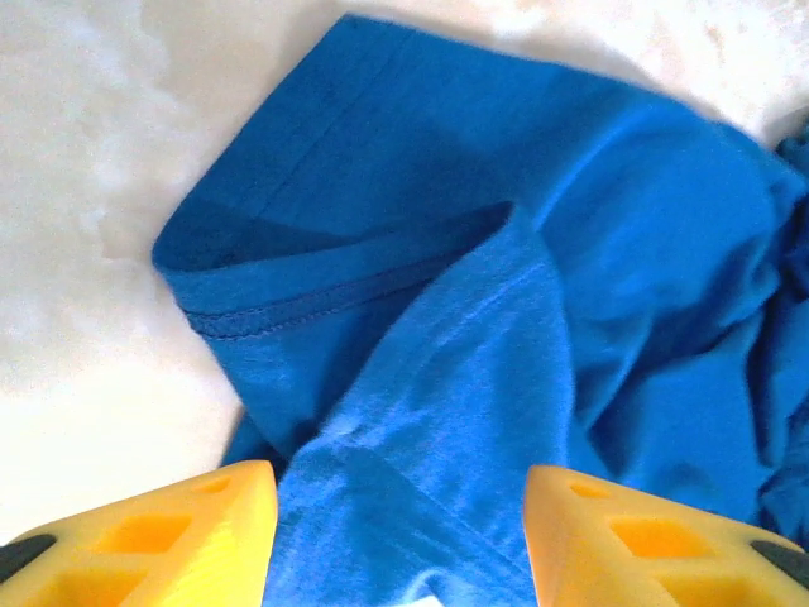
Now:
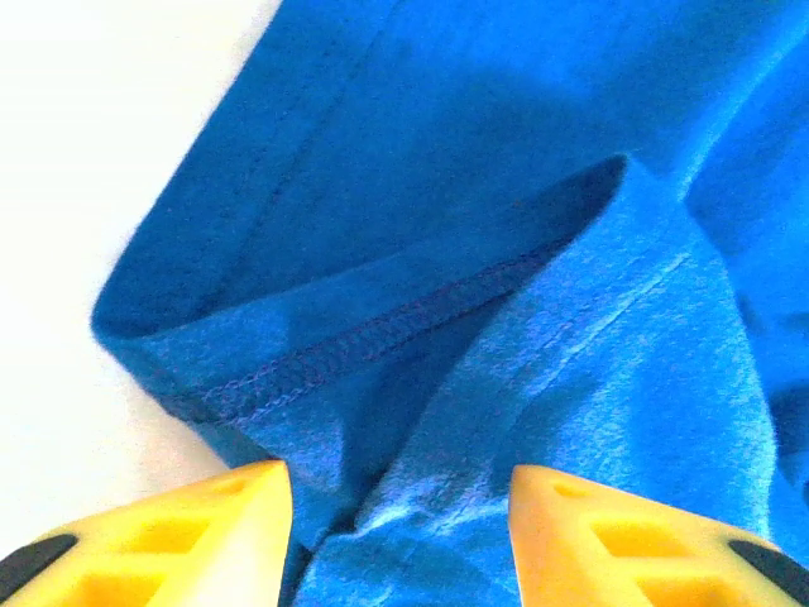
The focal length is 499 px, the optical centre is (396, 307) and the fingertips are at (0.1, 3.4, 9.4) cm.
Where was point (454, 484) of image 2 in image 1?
[386, 400]
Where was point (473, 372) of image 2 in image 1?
[407, 324]
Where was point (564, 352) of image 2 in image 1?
[463, 317]
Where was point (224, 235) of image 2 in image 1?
[239, 214]
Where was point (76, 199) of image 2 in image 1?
[140, 171]
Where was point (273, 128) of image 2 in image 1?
[283, 144]
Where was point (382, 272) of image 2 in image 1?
[348, 255]
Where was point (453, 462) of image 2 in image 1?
[387, 384]
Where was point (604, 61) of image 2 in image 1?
[501, 136]
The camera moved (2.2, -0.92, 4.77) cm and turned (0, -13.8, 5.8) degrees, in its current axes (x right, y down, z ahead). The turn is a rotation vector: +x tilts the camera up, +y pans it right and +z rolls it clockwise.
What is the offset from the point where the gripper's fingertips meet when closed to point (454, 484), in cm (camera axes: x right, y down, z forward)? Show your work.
Same point in image 1: (386, 400)
Lens distortion: small
Without the rotation = (386, 400) rotated by (0, 13.8, -5.8) degrees = (518, 397)
Parallax in y = 397 − 484 = -87 px
Pixels from centre = 397 − 307 = 90 px
Depth = (focal length × move down − pixels from centre × move ahead) / parallax = (499 × (-0.92) − 90 × 4.77) / (-87) = (-459.08 − 429.3) / (-87) = -888.38 / (-87) = 10.2 cm
Right of the camera = (x − centre x) × depth / focal length = (454 − 396) × 10.2 / 499 = 1.2 cm
Down from the camera = (y − centre y) × depth / focal length = (484 − 307) × 10.2 / 499 = 3.6 cm
Offset = (right, down, depth) − fingertips = (1.2, 3.6, 10.2) − (0.1, 3.4, 9.4) = (1.1, 0.2, 0.8) cm
Between the fingers? maybe
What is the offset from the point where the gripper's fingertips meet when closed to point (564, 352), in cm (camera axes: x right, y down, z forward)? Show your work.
Same point in image 1: (463, 317)
Lens distortion: small
Without the rotation = (463, 317) rotated by (0, 13.8, -5.8) degrees = (593, 304)
Parallax in y = 304 − 352 = -48 px
Pixels from centre = 304 − 307 = -3 px
Depth = (focal length × move down − pixels from centre × move ahead) / parallax = (499 × (-0.92) − (-3) × 4.77) / (-48) = (-459.08 − (-14.31)) / (-48) = -444.77 / (-48) = 9.3 cm
Right of the camera = (x − centre x) × depth / focal length = (564 − 396) × 9.3 / 499 = 3.1 cm
Down from the camera = (y − centre y) × depth / focal length = (352 − 307) × 9.3 / 499 = 0.8 cm
Offset = (right, down, depth) − fingertips = (3.1, 0.8, 9.3) − (0.1, 3.4, 9.4) = (3.0, -2.6, -0.1) cm
Between the fingers? no
